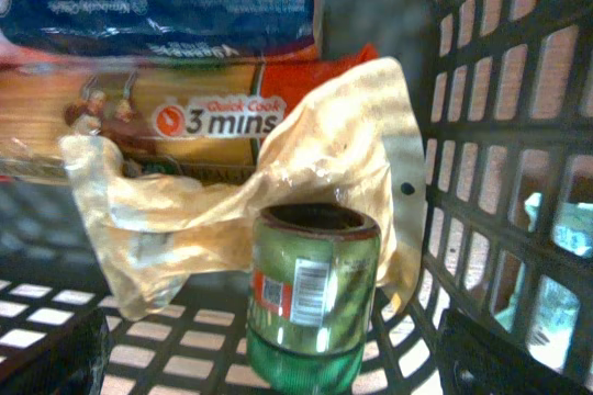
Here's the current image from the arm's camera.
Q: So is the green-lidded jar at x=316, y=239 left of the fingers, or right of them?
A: right
